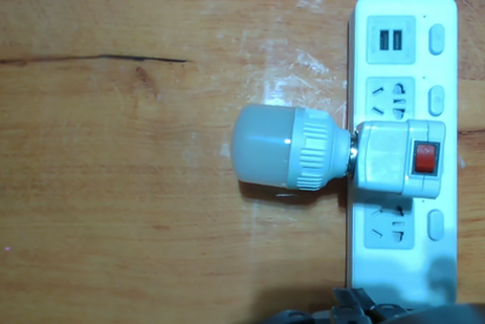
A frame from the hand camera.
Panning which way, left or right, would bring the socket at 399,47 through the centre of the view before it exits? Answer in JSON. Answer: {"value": "right"}
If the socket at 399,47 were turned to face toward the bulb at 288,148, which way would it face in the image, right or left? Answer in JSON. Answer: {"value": "left"}
